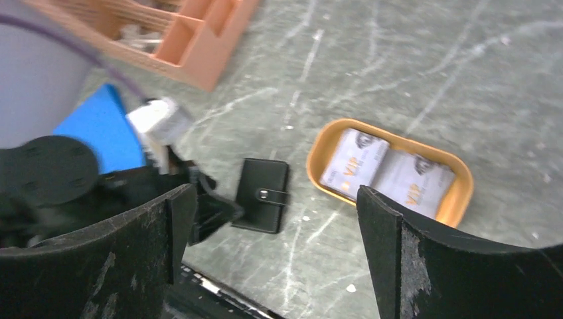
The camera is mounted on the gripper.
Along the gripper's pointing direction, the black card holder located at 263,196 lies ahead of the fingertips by 0.142 m.
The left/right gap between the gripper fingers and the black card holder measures 0.028 m to the left.
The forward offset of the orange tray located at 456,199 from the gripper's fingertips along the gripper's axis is 0.101 m.
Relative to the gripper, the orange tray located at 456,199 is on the right.
